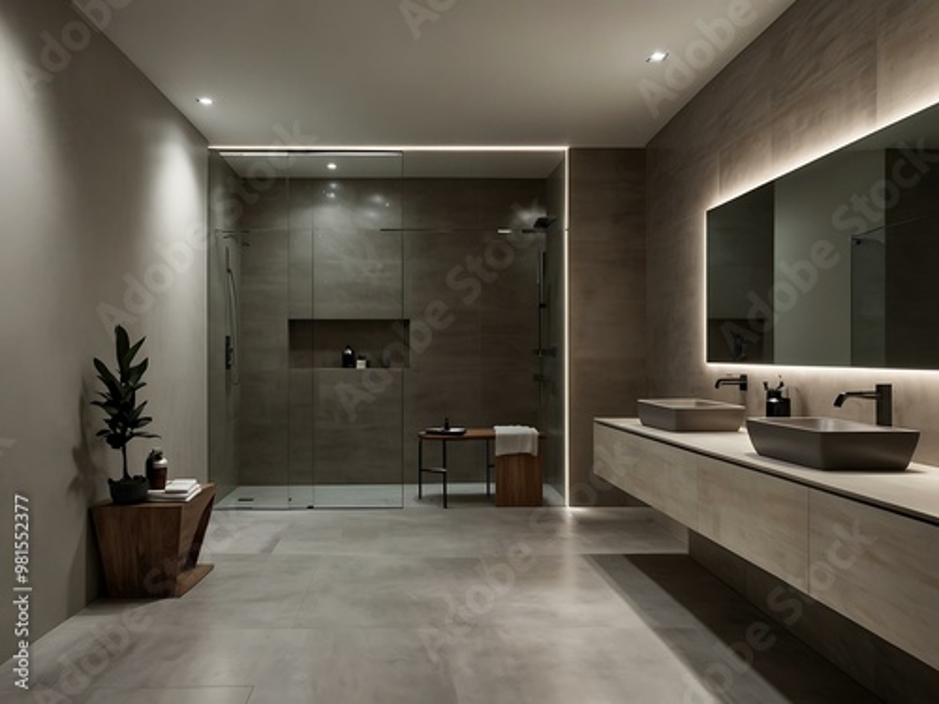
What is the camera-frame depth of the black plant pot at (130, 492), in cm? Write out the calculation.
Edges: (108, 489), (148, 489)
Real size parallel to the image plane ≈ 18.8 cm
Apparent size = 148 − 108 = 40 px
Focal length ≈ 730 px
Distance = focal length × real size / apparent size = 730 × 18.8 / 40 = 343.1 cm
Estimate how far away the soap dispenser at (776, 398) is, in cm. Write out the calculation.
Edges: (779, 379), (779, 417)
Real size parallel to the image plane ≈ 16.9 cm
Apparent size = 417 − 379 = 38 px
Distance = focal length × real size / apparent size = 730 × 16.9 / 38 = 324.7 cm
